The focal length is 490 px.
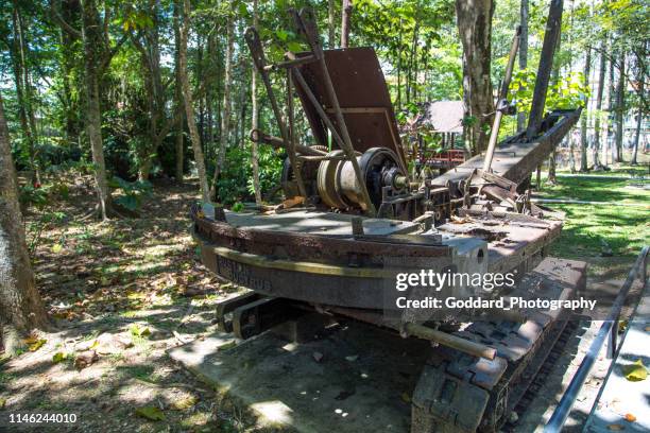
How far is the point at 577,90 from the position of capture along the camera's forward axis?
1344 centimetres

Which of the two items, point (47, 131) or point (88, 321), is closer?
point (88, 321)

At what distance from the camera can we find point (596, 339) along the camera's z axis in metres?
2.77

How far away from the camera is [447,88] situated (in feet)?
117

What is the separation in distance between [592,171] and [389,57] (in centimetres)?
2039

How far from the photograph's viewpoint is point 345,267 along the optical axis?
270 centimetres

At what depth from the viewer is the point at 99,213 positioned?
10.4m

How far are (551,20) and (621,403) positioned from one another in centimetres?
504

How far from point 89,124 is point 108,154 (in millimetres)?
6560

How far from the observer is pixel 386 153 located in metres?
4.10

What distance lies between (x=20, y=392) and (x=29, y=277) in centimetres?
121

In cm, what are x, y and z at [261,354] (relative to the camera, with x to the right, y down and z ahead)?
(-55, 121, 426)

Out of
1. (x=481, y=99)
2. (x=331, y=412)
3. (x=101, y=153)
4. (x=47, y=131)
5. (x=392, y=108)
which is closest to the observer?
(x=331, y=412)

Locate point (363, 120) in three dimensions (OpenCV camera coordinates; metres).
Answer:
(0.37, -0.91, 4.59)

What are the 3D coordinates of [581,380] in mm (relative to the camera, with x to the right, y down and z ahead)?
(1172, 750, 2225)

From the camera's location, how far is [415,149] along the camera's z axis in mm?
7434

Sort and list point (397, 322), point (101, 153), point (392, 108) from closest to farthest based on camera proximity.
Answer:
point (397, 322)
point (392, 108)
point (101, 153)

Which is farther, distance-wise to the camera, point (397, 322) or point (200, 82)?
point (200, 82)

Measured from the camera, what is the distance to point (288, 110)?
387 cm

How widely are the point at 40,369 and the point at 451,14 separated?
1311 cm

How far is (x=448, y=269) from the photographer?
8.72 feet

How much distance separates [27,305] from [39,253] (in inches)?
143

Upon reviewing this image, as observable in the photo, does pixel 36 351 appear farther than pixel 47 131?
No
